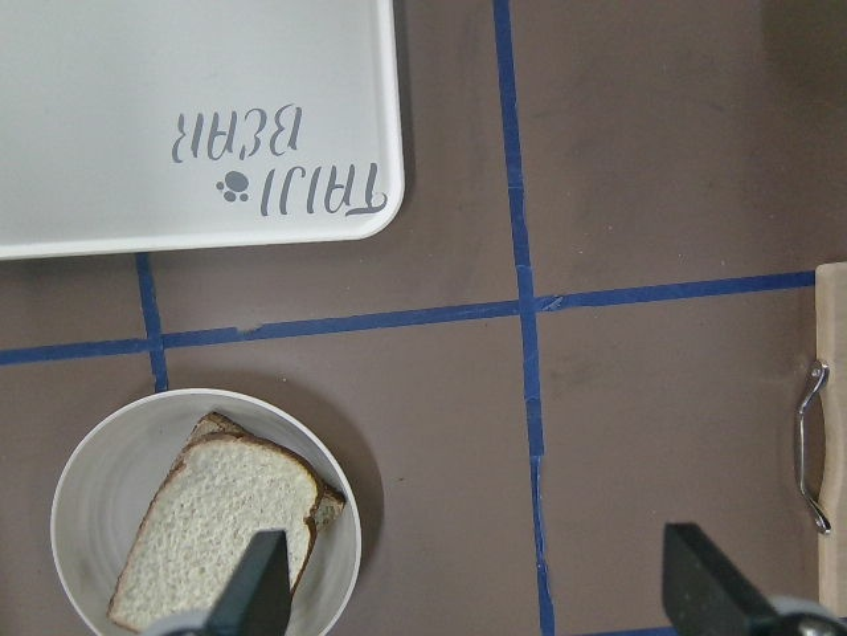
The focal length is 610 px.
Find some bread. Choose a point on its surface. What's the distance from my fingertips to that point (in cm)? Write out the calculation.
Where the fingertips would meet: at (472, 544), depth ≈ 16.0 cm
Bread: at (233, 484), depth ≈ 38.5 cm
Ahead = object depth - fingertip depth = 38.5 - 16.0 = 22.5 cm
Right of the fingertips ≈ -13.5 cm
Down from the fingertips ≈ 4.7 cm
Distance = √(ahead² + right² + down²) = √(22.5² + (-13.5)² + 4.7²) = 26.7 cm
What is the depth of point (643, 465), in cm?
41.3
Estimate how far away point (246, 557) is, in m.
0.13
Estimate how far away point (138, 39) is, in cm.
37.9
